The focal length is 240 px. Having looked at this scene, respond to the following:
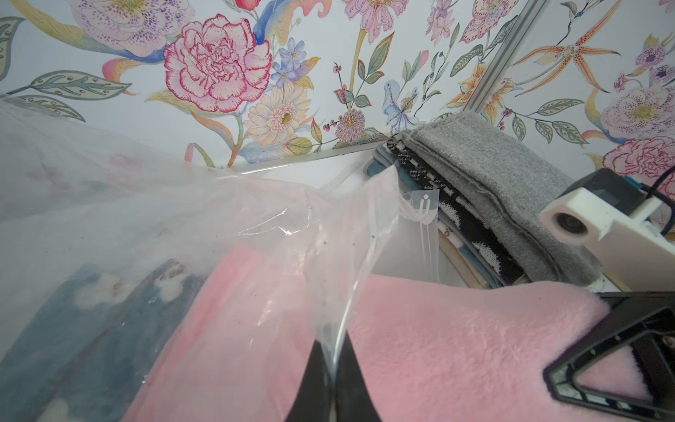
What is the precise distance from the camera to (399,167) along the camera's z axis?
1.480 feet

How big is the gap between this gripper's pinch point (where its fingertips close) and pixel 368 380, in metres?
0.08

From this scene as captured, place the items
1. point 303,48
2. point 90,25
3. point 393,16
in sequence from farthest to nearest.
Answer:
point 393,16
point 303,48
point 90,25

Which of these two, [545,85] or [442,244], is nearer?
[442,244]

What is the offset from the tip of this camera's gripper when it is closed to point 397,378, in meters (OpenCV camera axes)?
(0.040, 0.053, 0.056)

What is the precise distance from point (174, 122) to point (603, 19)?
2.996ft

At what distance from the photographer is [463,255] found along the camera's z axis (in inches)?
15.24

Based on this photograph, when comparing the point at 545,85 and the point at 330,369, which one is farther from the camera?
the point at 545,85

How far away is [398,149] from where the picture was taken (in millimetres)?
448

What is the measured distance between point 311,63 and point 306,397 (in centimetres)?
47.4

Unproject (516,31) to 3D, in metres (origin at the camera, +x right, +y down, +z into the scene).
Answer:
(0.497, -0.444, 0.643)

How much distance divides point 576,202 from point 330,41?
41.9cm

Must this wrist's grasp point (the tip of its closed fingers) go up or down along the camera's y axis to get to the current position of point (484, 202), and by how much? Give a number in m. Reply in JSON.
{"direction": "up", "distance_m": 0.055}

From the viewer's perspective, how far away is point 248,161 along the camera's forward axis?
49.0 centimetres

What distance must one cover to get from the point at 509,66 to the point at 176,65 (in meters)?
0.84

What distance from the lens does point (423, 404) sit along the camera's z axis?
143mm

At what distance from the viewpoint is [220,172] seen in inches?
17.27

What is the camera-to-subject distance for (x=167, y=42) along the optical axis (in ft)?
1.02

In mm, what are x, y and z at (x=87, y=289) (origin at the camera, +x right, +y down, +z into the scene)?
(-279, 89, 266)

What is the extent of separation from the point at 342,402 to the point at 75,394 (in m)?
0.30

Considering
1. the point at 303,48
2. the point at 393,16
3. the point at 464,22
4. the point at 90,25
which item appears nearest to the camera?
the point at 90,25

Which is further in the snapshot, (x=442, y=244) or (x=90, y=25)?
(x=442, y=244)

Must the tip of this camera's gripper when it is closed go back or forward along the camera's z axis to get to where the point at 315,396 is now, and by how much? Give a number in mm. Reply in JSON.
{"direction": "back", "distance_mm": 33}

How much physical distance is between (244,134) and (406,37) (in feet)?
1.28

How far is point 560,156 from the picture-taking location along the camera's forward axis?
0.64 m

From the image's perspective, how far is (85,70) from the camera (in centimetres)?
28.9

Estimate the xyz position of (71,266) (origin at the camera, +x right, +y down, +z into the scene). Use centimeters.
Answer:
(-31.1, 6.7, 28.0)
